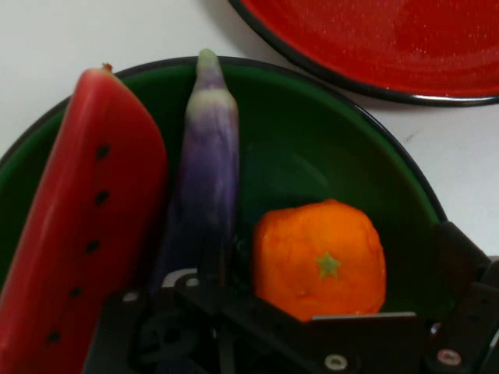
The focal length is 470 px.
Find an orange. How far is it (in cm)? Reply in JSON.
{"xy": [320, 252], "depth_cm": 17.2}
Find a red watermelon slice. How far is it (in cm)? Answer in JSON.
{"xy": [86, 219], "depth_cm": 15.9}
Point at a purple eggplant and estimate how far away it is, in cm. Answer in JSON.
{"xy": [207, 172], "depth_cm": 18.9}
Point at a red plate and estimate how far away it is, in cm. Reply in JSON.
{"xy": [390, 40], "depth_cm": 23.3}
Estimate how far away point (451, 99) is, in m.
0.210
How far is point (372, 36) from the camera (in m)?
0.233
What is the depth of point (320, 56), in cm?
21.4
